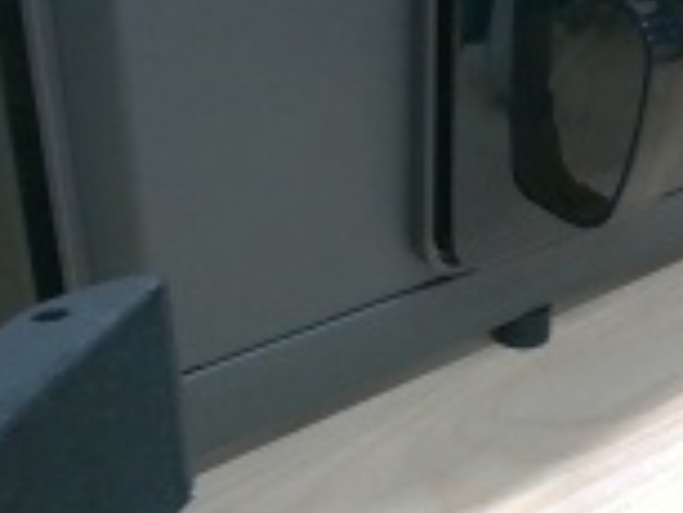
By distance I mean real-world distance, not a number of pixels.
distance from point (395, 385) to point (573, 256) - 6.0 centimeters
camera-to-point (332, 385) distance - 21.8 centimeters
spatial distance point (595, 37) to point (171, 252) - 9.8 centimeters
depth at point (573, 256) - 25.3 centimeters
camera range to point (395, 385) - 23.5 centimeters
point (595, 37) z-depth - 20.3 centimeters
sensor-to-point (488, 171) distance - 20.7 centimeters
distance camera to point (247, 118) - 17.9 centimeters
